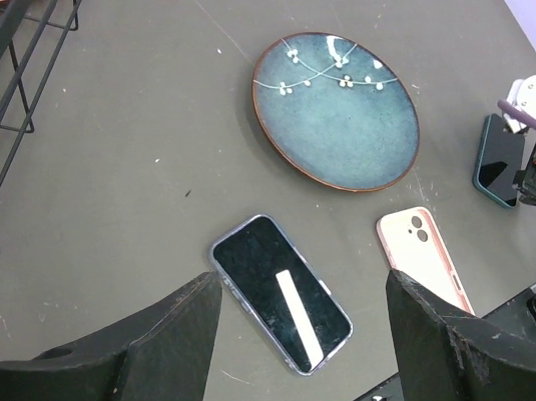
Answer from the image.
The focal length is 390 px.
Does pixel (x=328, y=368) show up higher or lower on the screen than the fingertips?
Lower

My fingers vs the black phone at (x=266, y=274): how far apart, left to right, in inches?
1.3 in left

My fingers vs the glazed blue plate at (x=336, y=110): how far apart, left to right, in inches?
1.5 in right

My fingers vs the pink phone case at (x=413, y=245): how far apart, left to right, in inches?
5.0 in right

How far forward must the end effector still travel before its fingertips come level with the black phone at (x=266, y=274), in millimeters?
124 mm

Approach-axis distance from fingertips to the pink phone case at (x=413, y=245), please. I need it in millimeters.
198 mm

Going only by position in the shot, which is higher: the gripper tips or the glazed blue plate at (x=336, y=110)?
The glazed blue plate at (x=336, y=110)

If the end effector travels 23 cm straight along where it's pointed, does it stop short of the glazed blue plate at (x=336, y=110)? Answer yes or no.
Yes

